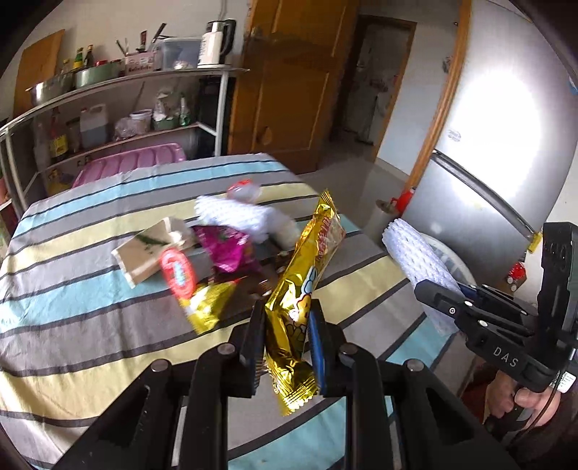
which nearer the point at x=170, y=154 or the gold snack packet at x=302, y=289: gold snack packet at x=302, y=289
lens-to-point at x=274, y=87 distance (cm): 100.8
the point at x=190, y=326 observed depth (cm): 17.2
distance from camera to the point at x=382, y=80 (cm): 260.4
